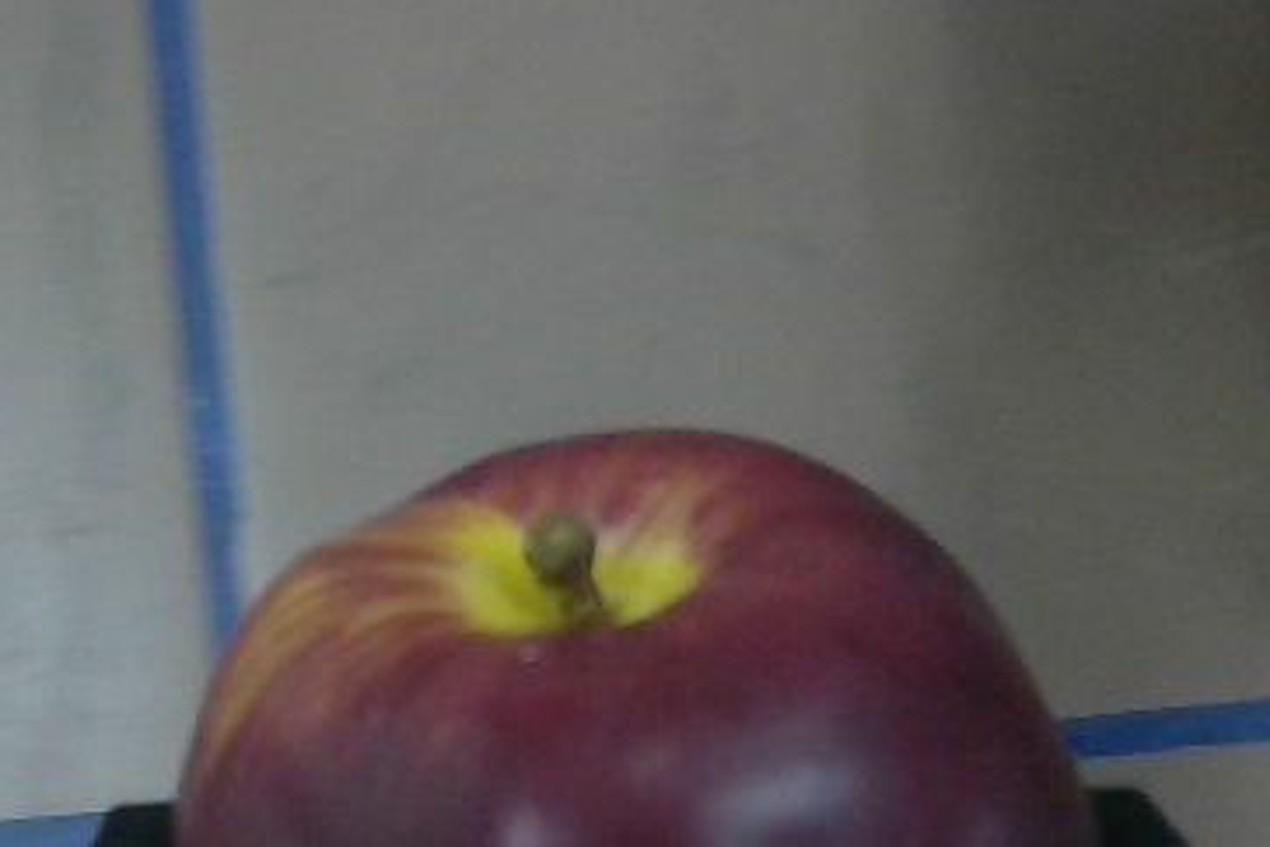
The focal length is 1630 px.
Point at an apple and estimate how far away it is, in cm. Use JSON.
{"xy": [617, 775], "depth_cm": 12.0}
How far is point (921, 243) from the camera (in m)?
0.343
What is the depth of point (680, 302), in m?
0.346
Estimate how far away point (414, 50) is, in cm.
34.0
